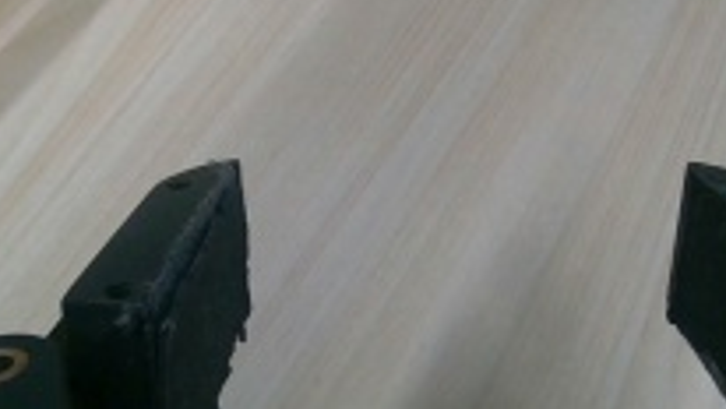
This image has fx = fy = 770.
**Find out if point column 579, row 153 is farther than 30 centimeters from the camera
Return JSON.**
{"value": false}

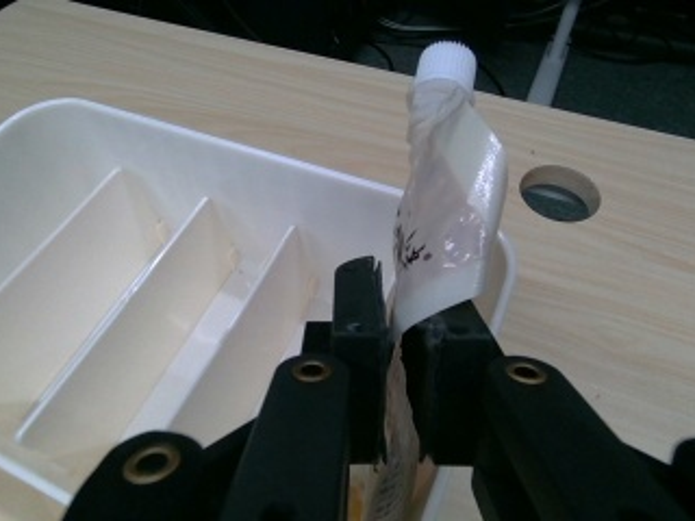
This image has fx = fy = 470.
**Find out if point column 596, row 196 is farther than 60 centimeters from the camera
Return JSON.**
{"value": false}

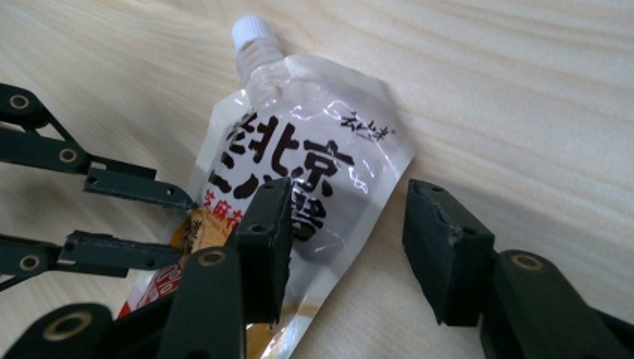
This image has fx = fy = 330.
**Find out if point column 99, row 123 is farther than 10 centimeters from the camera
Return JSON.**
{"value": true}

